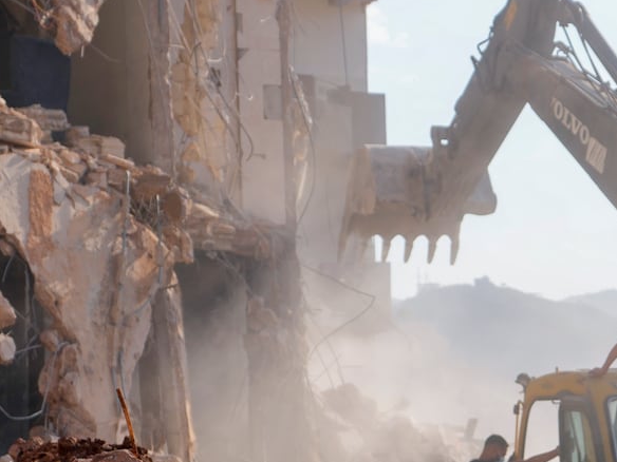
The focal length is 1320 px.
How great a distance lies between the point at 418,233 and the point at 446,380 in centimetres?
1889

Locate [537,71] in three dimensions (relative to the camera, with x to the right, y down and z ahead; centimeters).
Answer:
(195, -136, 1128)

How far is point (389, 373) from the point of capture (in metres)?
30.3

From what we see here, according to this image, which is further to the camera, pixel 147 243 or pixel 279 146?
pixel 279 146

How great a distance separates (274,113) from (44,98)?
4.28 meters

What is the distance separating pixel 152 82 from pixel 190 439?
11.2 feet

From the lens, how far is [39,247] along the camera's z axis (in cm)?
1094

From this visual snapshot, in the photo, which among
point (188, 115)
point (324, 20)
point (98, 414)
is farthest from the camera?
point (324, 20)

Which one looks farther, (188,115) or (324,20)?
(324,20)

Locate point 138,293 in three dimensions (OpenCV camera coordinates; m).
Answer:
(-1.50, 0.57, 11.91)

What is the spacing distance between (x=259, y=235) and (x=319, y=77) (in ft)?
44.8

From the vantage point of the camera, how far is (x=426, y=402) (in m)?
30.4

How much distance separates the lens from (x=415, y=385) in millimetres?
30921

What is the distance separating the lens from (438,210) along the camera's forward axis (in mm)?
13624

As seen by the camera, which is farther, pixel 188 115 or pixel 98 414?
pixel 188 115

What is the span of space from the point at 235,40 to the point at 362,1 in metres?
13.8

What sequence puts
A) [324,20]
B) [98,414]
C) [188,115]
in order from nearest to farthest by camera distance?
1. [98,414]
2. [188,115]
3. [324,20]

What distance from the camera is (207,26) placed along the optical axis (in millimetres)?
14713

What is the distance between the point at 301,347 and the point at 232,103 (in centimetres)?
293

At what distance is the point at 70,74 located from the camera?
42.8 feet

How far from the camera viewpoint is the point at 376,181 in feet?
45.7

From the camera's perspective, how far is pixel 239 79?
16.0 meters

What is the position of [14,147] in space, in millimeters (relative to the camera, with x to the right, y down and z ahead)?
(-2372, -667, 11078)
